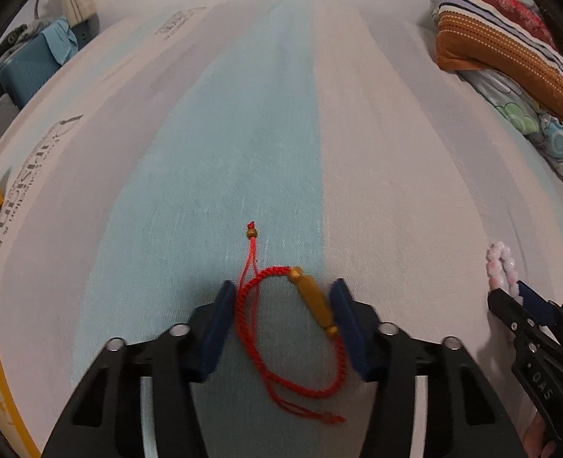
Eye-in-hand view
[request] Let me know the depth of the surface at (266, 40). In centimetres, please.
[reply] I'd estimate 30.1 centimetres.
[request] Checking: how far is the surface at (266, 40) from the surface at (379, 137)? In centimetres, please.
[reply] About 29.5 centimetres, straight-line.
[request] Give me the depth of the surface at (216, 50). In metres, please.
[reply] Maybe 0.279 metres.
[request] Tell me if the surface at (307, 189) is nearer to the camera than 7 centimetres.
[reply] no
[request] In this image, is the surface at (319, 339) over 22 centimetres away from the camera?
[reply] no
